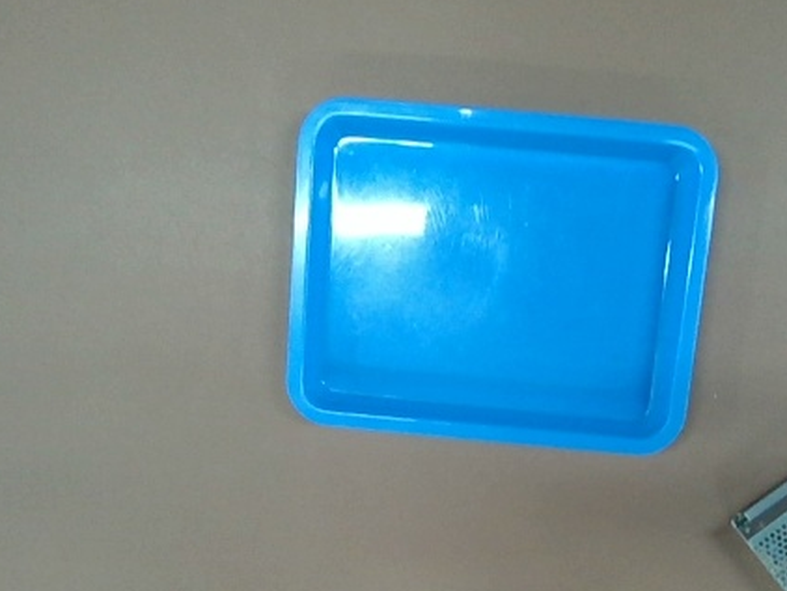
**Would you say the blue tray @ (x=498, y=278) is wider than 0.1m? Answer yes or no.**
yes

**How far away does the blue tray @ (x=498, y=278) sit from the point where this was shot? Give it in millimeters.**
615

